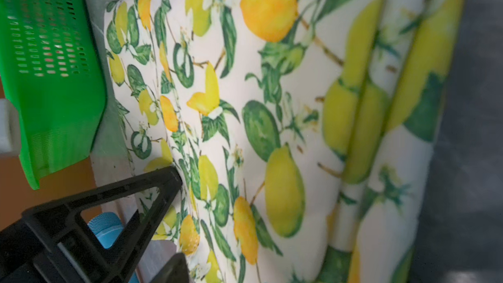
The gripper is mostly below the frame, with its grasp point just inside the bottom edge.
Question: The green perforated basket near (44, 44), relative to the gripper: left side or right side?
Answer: I'm going with left.

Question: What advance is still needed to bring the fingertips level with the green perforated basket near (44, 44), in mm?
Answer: 269 mm along the approach axis.

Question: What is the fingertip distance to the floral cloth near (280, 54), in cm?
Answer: Something like 6.9 cm.

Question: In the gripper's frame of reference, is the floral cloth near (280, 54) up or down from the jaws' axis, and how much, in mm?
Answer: Move the gripper 68 mm up.

